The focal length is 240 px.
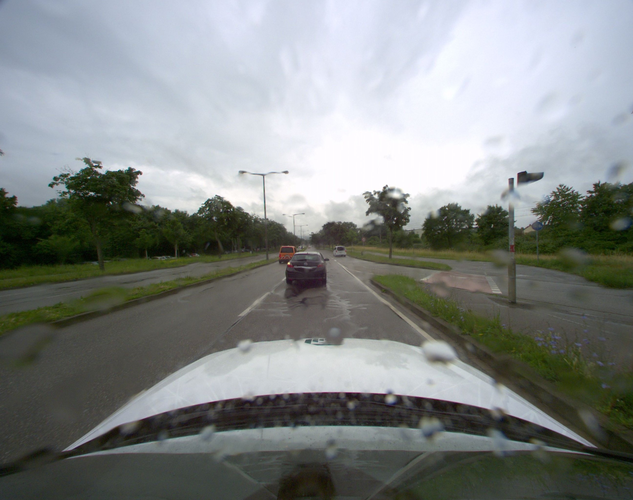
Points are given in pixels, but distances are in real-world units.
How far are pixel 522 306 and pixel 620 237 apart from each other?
44290 mm

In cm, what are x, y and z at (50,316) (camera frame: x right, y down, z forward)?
(-563, 139, 493)

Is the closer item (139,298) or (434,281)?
(139,298)

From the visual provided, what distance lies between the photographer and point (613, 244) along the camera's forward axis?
31317 millimetres

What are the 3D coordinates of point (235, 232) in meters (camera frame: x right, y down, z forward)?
(-19.78, -3.76, 54.76)

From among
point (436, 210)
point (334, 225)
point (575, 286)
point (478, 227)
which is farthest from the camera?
point (334, 225)

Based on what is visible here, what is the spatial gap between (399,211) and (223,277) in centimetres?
1875

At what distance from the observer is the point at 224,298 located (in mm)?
7447

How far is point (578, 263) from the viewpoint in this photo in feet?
45.9

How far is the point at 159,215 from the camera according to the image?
2760 inches

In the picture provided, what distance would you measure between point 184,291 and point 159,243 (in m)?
63.2

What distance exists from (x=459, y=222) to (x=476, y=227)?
11.1 ft

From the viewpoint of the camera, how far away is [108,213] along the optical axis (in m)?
20.5

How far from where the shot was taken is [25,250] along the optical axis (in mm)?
32486

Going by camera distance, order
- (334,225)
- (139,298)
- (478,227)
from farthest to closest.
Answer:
(334,225), (478,227), (139,298)

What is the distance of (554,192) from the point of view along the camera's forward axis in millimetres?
41261

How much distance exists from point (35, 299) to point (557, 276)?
23.0 meters

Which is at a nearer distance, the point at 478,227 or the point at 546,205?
the point at 546,205

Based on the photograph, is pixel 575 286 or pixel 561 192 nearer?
pixel 575 286

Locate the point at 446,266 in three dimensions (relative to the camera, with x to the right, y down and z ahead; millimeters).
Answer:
(9096, 1264, 17221)

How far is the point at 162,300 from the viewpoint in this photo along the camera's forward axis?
740 cm

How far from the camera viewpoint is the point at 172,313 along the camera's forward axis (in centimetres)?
580

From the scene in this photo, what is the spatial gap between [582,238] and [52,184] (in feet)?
195
